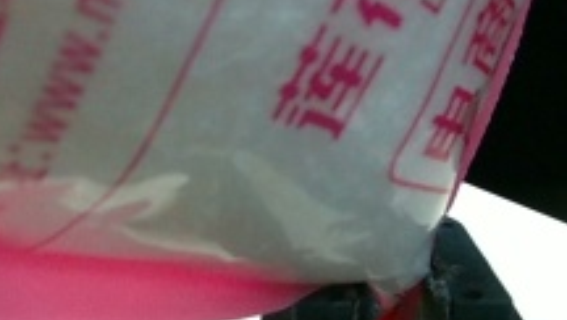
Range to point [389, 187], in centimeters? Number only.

7

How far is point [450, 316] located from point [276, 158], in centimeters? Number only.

3

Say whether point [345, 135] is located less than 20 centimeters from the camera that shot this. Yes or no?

yes

